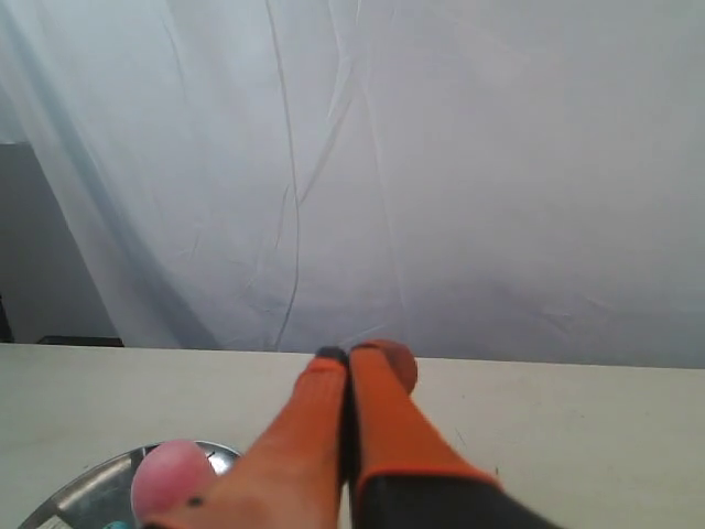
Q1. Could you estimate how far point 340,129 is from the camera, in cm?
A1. 78.6 centimeters

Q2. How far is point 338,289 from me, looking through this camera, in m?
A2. 0.897 meters

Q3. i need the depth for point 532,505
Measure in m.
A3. 0.494 meters

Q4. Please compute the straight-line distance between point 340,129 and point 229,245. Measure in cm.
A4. 30.6 centimeters

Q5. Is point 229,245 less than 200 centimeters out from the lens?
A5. Yes

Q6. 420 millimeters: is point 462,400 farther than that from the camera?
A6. Yes

